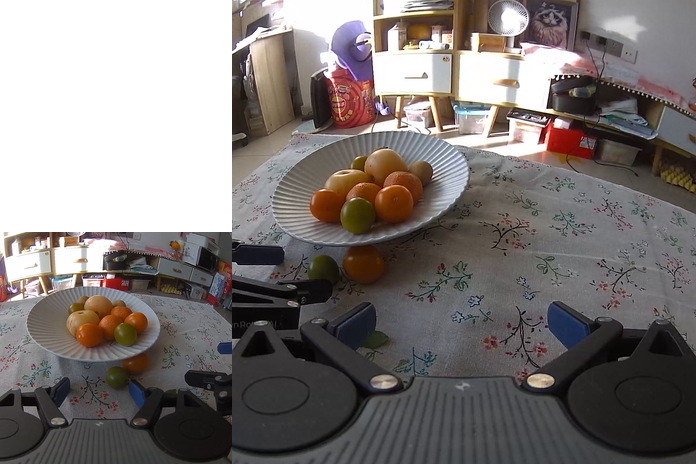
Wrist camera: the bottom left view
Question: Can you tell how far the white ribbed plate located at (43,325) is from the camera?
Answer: 19.8 cm

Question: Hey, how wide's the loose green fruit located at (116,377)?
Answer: 2.6 cm

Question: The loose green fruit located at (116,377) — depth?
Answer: 15.4 cm

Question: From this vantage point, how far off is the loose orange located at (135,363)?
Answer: 16.8 cm

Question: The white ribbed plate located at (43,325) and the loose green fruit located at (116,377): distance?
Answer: 13.1 cm

